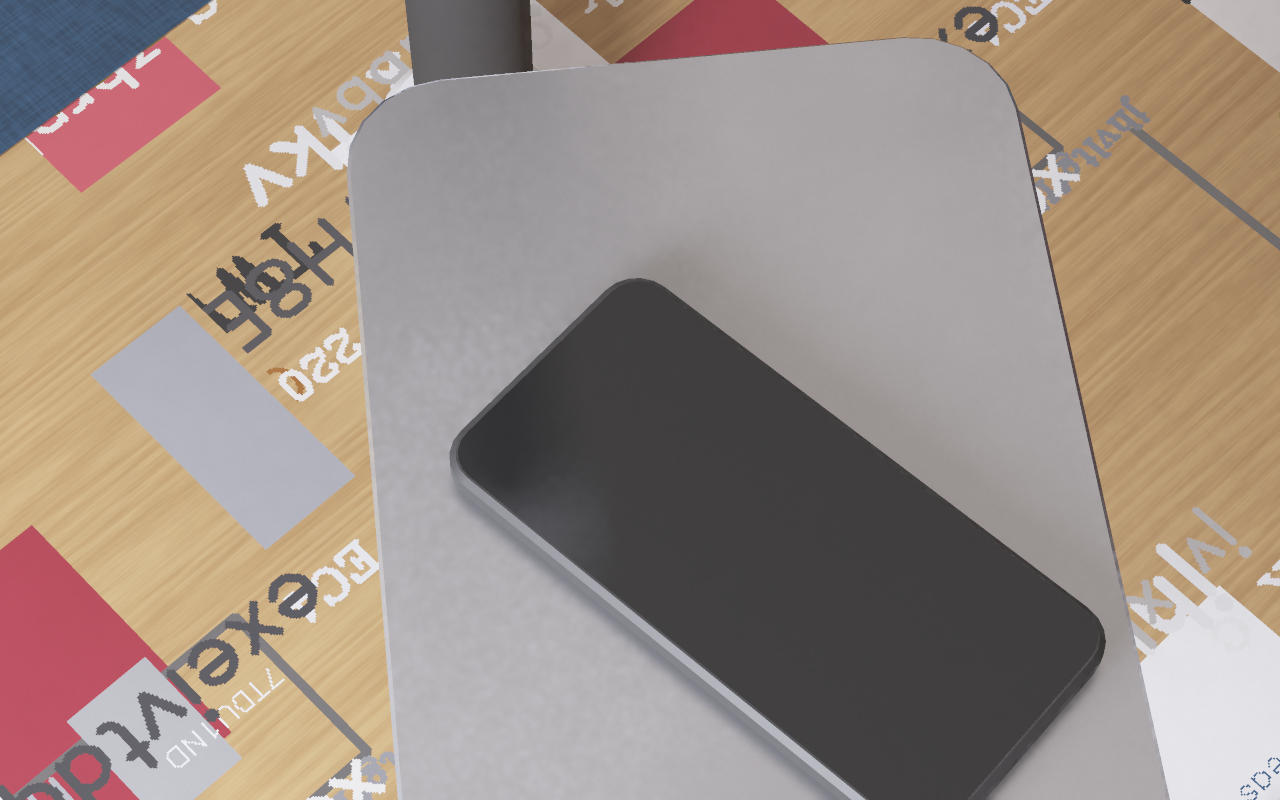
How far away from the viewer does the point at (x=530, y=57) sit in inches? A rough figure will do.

Approximately 36 in.

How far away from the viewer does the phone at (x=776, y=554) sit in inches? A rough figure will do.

Approximately 25 in.

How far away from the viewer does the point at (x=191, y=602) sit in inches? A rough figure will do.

Approximately 36 in.

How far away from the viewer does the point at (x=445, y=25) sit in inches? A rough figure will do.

Approximately 34 in.

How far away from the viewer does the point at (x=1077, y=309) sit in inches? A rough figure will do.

Approximately 38 in.

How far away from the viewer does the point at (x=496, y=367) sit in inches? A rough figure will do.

Approximately 26 in.

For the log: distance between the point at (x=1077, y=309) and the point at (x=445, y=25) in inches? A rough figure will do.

My estimate is 10 in.

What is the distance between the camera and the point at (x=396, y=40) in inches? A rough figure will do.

Looks like 40 in.

